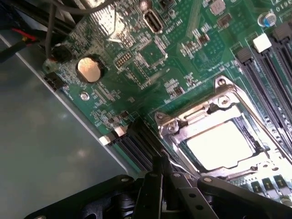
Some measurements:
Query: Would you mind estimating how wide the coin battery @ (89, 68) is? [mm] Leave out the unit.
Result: 21
